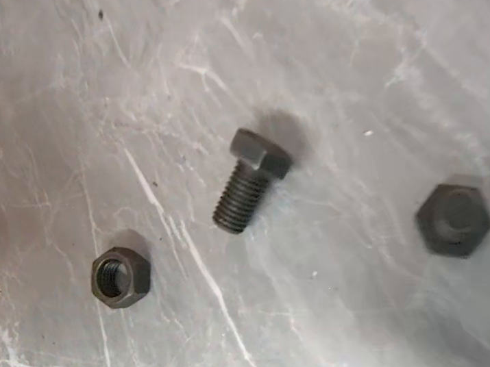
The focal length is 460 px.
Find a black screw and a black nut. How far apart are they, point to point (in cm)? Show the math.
Black screw: at (261, 160), depth ≈ 15.7 cm
Black nut: at (119, 271), depth ≈ 19.2 cm
Gap in the image plane ≈ 7.1 cm
Depth gap = 19.2 − 15.7 = 3.5 cm
Total distance = √(gap in the image plane² + depth gap²) = √(7.1² + 3.5²) = 7.9 cm
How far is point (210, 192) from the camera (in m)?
0.186
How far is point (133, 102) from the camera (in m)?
0.199
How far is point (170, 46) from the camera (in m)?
0.195
